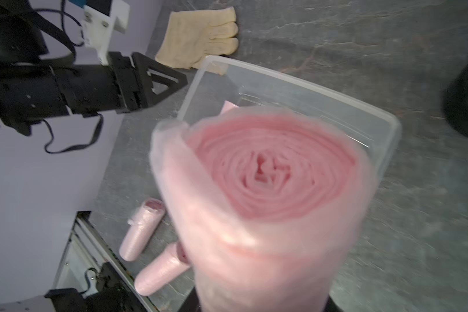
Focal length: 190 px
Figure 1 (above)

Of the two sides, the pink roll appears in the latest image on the left.
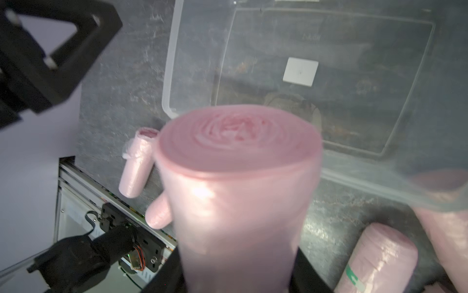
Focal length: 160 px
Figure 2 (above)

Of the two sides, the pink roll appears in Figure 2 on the right.
